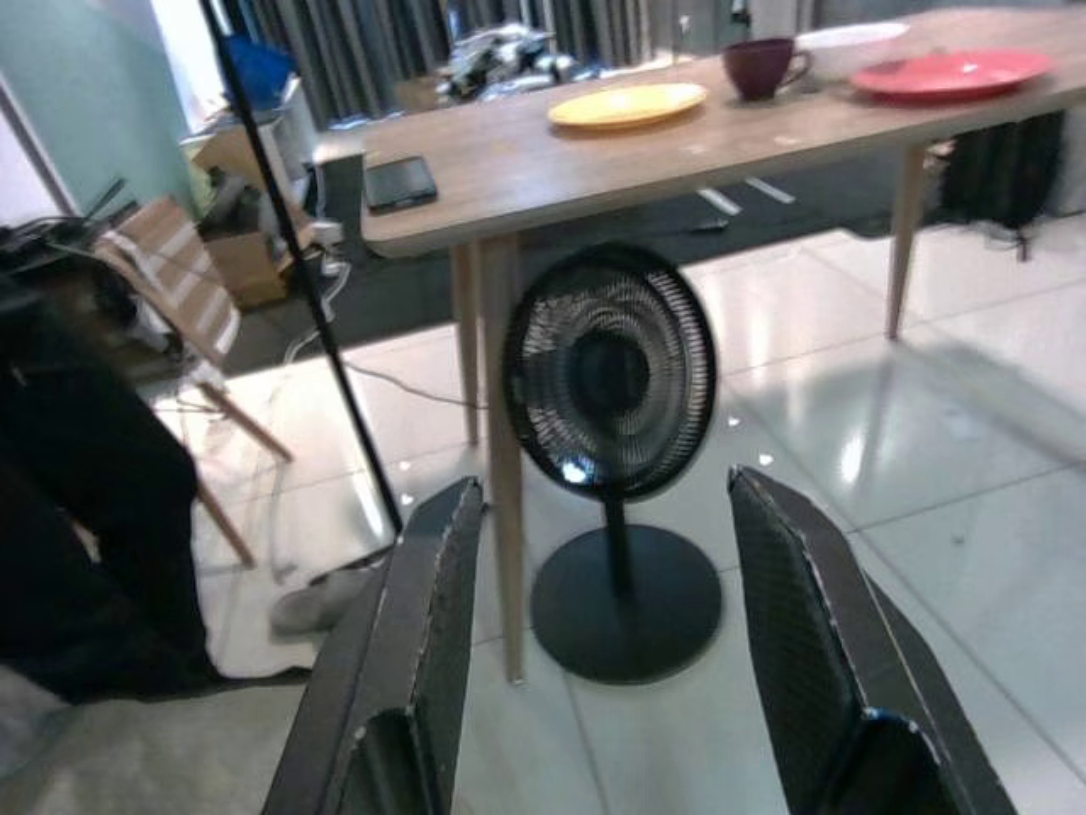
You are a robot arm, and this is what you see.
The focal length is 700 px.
<question>Which way, right or left, should the robot turn its wrist to bring the dark red cup to the middle of the picture?
(A) right
(B) left</question>
<answer>A</answer>
<question>Moving sideways at a steady speed, the dark red cup would exit the picture quickest by heading which way, right or left?
(A) right
(B) left</question>
<answer>A</answer>
